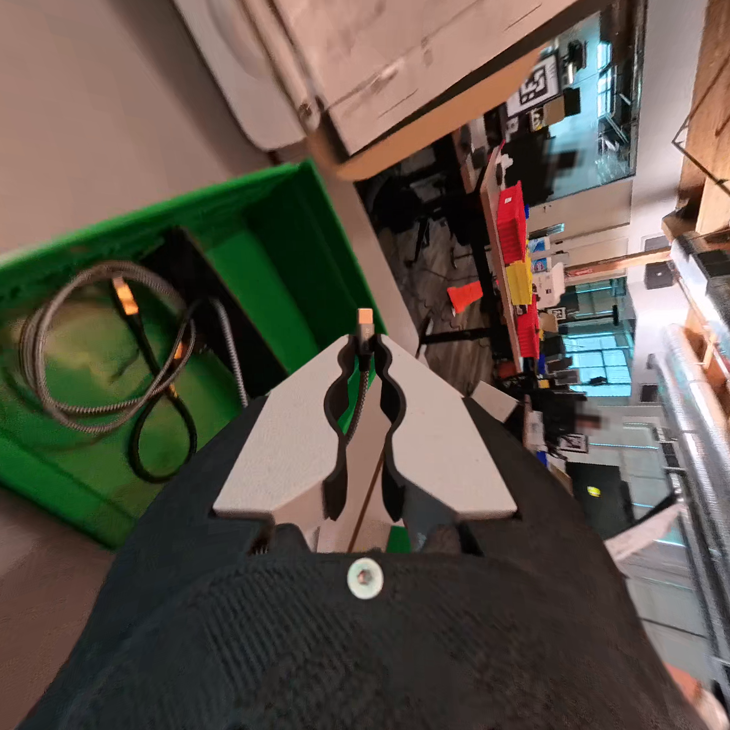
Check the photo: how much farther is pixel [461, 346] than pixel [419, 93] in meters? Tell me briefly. 3.424 m.
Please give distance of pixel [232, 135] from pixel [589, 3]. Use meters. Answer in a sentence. It's about 0.354 m.
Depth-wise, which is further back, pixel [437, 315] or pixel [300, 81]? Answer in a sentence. It's pixel [437, 315].
